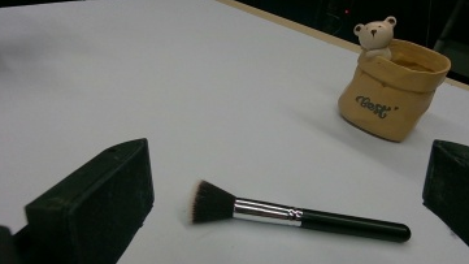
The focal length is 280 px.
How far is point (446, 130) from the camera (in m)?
0.302
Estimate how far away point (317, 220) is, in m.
0.186
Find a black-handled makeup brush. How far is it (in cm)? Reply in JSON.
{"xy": [294, 212], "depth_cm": 18.7}
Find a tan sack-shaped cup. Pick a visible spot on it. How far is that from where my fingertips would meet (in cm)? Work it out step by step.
Where the fingertips would meet: pixel (285, 147), depth ≈ 11.2 cm
Tan sack-shaped cup: pixel (392, 89), depth ≈ 24.6 cm
Ahead = object depth - fingertip depth = 24.6 - 11.2 = 13.4 cm
Right of the fingertips ≈ 10.5 cm
Down from the fingertips ≈ -4.3 cm
Total distance = √(ahead² + right² + down²) = √(13.4² + 10.5² + (-4.3)²) = 17.6 cm
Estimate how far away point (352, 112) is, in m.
0.283
